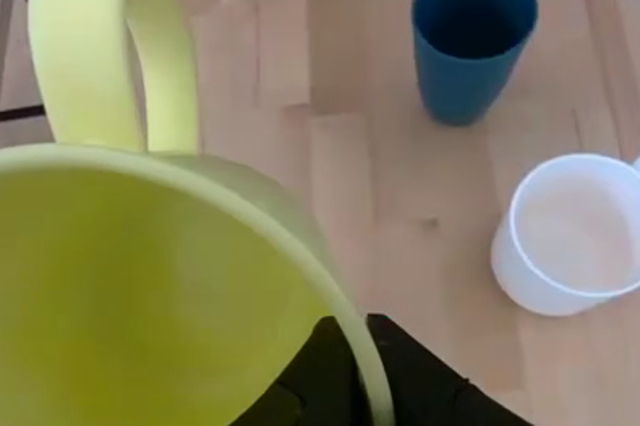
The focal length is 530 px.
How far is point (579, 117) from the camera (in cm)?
41.1
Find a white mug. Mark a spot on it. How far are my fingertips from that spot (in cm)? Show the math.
Where the fingertips would meet: at (356, 342), depth ≈ 11.0 cm
White mug: at (582, 238), depth ≈ 37.2 cm
Ahead = object depth - fingertip depth = 37.2 - 11.0 = 26.2 cm
Right of the fingertips ≈ 18.6 cm
Down from the fingertips ≈ -2.7 cm
Straight-line distance = √(ahead² + right² + down²) = √(26.2² + 18.6² + (-2.7)²) = 32.2 cm
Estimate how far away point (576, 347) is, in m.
0.362
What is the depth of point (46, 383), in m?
0.128
